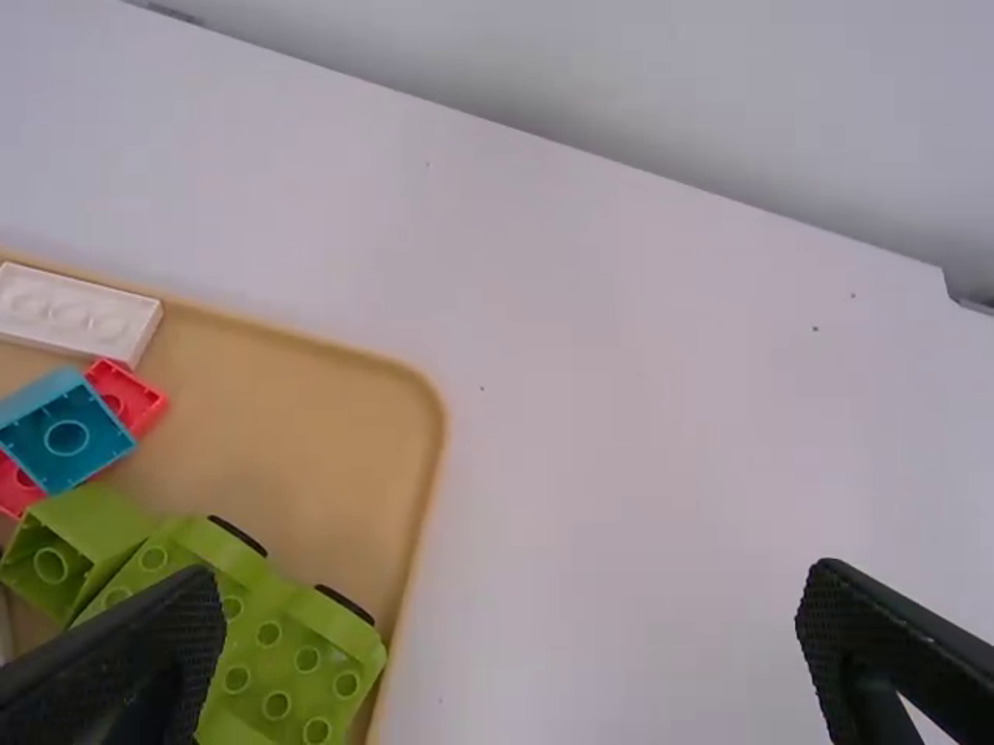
If the image were flipped top to bottom before planning, on which side, left or right, would the white block at (50, 311) appear?
Left.
From the camera's view, which side of the white block at (50, 311), right or left, is farther from the gripper?
Left.
